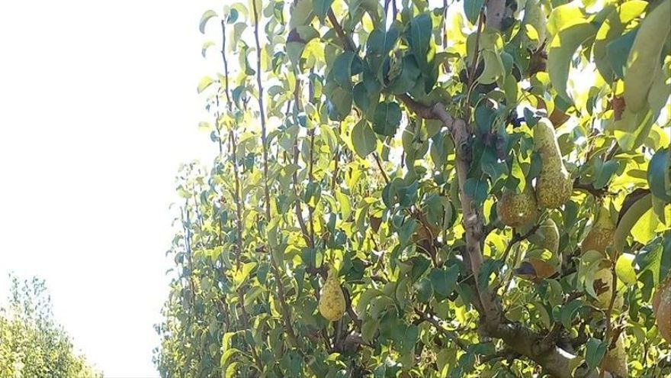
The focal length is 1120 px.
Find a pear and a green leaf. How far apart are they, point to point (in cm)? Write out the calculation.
Pear: pixel (551, 168), depth: about 156.8 cm
Green leaf: pixel (566, 54), depth: about 119.5 cm
Gap in the image plane: about 12.8 cm
Depth gap = 156.8 - 119.5 = 37.3 cm
Distance = sqrt(gap in the image plane^2 + depth gap^2) = sqrt(12.8^2 + 37.3^2) = 39.4 cm
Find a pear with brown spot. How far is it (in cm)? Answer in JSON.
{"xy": [332, 298], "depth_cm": 203.0}
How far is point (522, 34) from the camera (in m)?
1.624
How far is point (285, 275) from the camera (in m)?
2.341
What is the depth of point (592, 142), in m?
1.699
